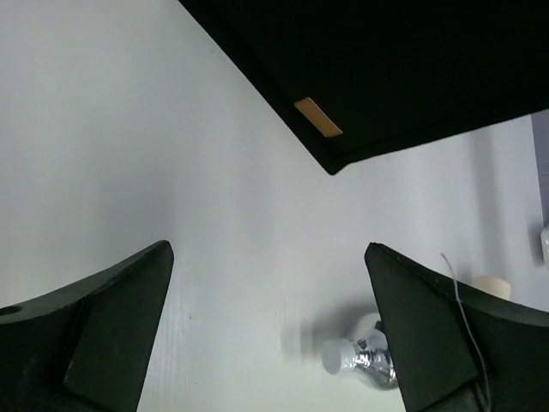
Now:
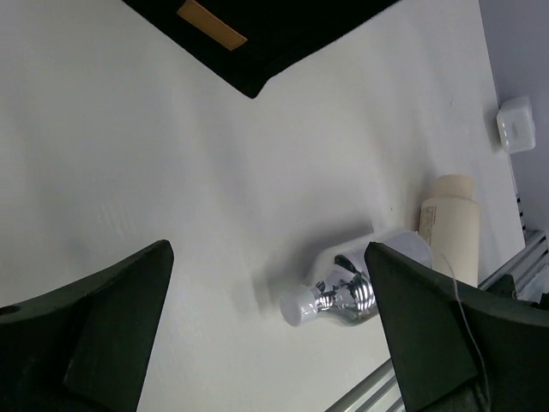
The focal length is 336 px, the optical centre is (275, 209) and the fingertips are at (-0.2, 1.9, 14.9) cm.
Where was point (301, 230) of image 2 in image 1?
[349, 293]
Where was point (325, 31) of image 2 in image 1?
[405, 139]
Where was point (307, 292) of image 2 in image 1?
[349, 346]
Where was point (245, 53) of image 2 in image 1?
[337, 141]
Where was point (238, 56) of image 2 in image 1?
[330, 142]
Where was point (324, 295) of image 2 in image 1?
[364, 353]
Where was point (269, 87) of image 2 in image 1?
[346, 172]
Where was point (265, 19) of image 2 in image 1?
[361, 122]
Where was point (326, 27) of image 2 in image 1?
[407, 137]
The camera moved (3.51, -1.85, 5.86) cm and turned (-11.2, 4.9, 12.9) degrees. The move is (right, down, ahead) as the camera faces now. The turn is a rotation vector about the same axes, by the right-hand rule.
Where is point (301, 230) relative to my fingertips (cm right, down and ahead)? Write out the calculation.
Match in image 1: (349, 293)
Lens distortion: small
Corrected for the turn = (349, 293) rotated by (11.2, -4.9, -12.9) degrees = (327, 211)
Shift in x = 327 − 301 = 26 px
Pixels from centre = 327 − 275 = 52 px
Depth = (focal length × move right − pixels from centre × move ahead) ÷ shift = (336 × 3.51 − 52 × 5.86) ÷ 26 = (1179.36 − 304.72) ÷ 26 = 874.64 ÷ 26 = 33.6 cm
Right of the camera = (x − centre x) × depth ÷ focal length = (301 − 275) × 33.6 ÷ 336 = 2.6 cm
Down from the camera = (y − centre y) × depth ÷ focal length = (230 − 209) × 33.6 ÷ 336 = 2.1 cm
From the fingertips = (right, down, depth) − fingertips = (2.6, 2.1, 33.6) − (-0.2, 1.9, 14.9) = (2.8, 0.2, 18.7) cm
Between the fingers? no
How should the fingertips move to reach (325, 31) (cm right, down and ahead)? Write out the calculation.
Match in image 1: (405, 139)
Lens distortion: small
Corrected for the turn = (405, 139) rotated by (11.2, -4.9, -12.9) degrees = (354, 44)
Shift in x = 354 − 325 = 29 px
Pixels from centre = 354 − 275 = 79 px
Depth = (focal length × move right − pixels from centre × move ahead) ÷ shift = (336 × 3.51 − 79 × 5.86) ÷ 29 = (1179.36 − 462.94) ÷ 29 = 716.42 ÷ 29 = 24.7 cm
Right of the camera = (x − centre x) × depth ÷ focal length = (325 − 275) × 24.7 ÷ 336 = 3.7 cm
Down from the camera = (y − centre y) × depth ÷ focal length = (31 − 209) × 24.7 ÷ 336 = -13.1 cm
From the fingertips = (right, down, depth) − fingertips = (3.7, -13.1, 24.7) − (-0.2, 1.9, 14.9) = (3.9, -15.0, 9.8) cm
Between the fingers? no
